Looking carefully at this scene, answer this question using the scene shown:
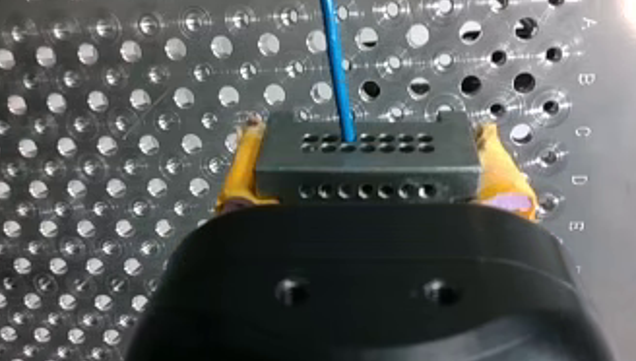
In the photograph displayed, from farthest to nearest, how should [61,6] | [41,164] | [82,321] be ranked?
[82,321] → [41,164] → [61,6]

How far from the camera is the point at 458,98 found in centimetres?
23.0

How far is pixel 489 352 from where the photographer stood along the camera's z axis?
0.068 metres

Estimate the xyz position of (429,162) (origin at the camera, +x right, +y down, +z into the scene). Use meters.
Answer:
(0.023, -0.004, 0.121)

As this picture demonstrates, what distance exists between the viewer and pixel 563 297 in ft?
0.250

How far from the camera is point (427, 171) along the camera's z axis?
0.390ft

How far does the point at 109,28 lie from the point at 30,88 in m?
0.050

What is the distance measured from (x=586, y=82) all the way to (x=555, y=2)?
32 mm

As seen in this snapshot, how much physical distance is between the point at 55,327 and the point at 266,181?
0.235 m

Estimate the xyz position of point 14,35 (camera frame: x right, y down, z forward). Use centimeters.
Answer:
(-13.1, -6.2, 26.0)

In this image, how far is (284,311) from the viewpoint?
2.91 inches

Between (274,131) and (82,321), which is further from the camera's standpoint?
(82,321)

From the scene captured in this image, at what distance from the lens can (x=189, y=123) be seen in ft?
0.842

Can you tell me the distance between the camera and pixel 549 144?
0.228 metres

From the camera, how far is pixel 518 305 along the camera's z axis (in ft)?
0.238

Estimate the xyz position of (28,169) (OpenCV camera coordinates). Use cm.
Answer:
(-13.5, -0.5, 28.1)

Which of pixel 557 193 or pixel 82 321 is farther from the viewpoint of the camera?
pixel 82 321

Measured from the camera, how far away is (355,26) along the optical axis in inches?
9.02

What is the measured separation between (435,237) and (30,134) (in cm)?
24.3

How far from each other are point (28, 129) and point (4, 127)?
1.3 cm

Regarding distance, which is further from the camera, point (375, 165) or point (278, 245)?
point (375, 165)

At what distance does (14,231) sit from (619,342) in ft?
0.946

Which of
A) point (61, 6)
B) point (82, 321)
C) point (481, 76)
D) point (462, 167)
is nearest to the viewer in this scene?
point (462, 167)
